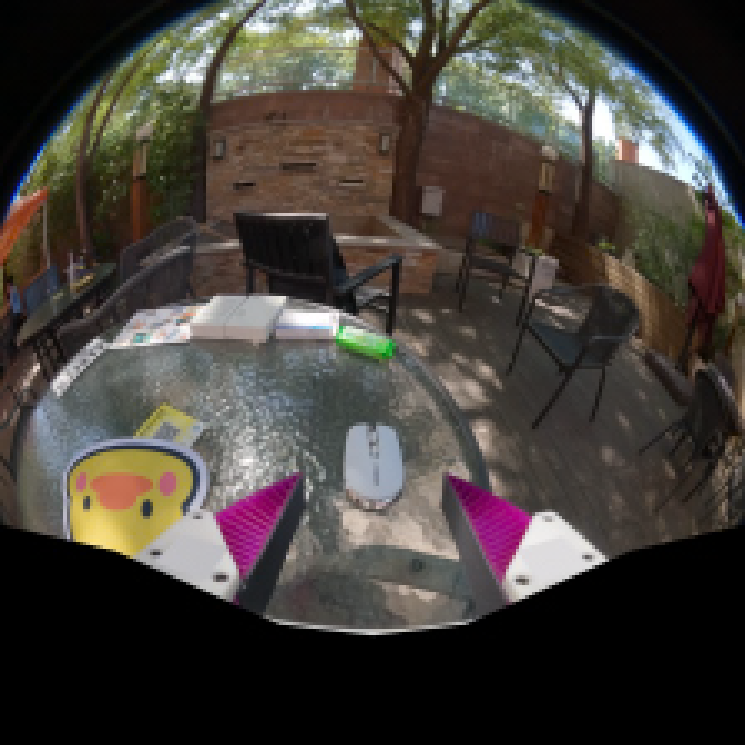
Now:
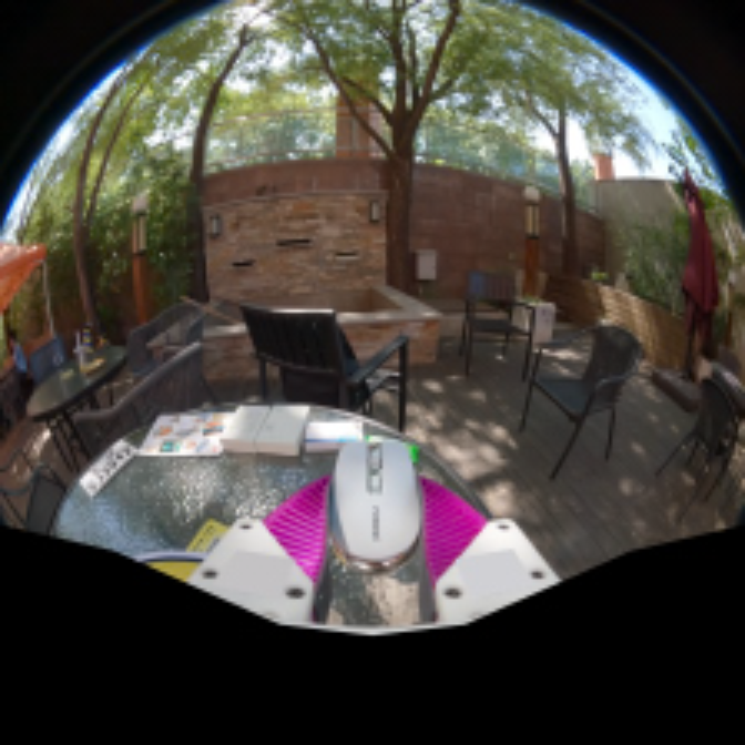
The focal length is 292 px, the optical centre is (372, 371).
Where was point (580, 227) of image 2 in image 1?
[594, 197]
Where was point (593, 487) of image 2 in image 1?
[574, 445]
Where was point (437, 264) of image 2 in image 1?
[443, 202]
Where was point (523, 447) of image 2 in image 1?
[508, 390]
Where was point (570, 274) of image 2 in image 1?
[577, 237]
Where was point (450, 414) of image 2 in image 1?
[438, 344]
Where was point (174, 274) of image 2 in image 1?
[173, 195]
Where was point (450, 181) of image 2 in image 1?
[467, 126]
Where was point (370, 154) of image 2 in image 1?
[387, 91]
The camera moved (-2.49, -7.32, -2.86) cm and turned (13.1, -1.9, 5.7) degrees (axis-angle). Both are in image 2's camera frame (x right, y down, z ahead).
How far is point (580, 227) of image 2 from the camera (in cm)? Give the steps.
Match in image 1: (594, 197)
Lens distortion: too large to triangulate
Depth ≈ 421.1 cm
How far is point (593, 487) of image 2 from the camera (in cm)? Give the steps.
Match in image 1: (574, 445)
Lens distortion: too large to triangulate
Depth ≈ 116.4 cm
